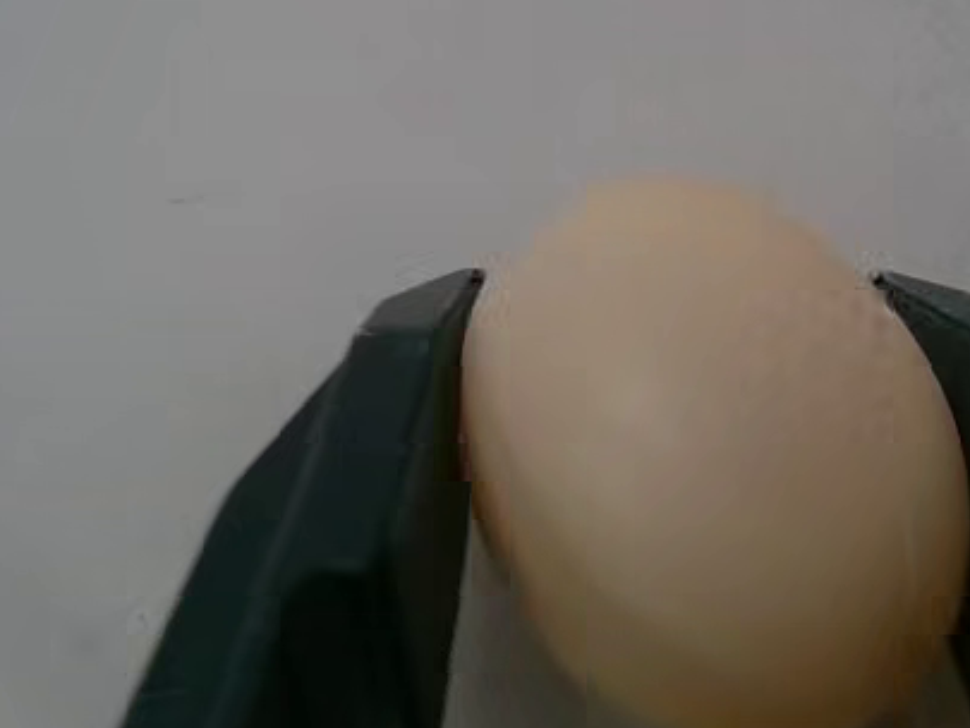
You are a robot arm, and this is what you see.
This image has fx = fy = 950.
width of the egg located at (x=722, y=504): 3.7 cm
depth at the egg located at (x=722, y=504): 6.5 cm
